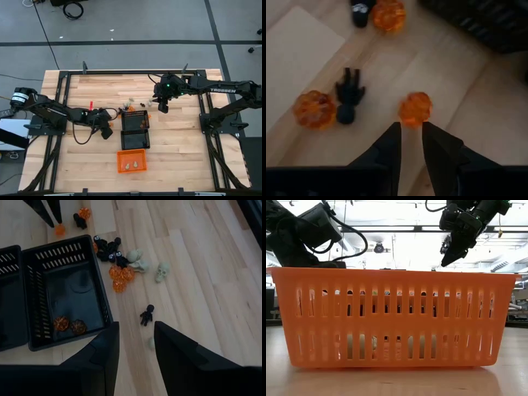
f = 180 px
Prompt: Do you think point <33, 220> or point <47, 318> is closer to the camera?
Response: Point <47, 318>.

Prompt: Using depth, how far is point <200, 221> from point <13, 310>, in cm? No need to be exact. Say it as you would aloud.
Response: Thirty-eight centimetres.

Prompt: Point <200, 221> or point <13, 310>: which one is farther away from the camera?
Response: Point <200, 221>.

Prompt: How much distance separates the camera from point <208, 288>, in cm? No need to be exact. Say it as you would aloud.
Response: Thirty-one centimetres.

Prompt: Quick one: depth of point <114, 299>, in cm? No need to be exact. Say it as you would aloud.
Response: Thirty centimetres.

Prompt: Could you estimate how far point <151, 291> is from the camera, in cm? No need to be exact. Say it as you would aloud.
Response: Thirty-one centimetres.

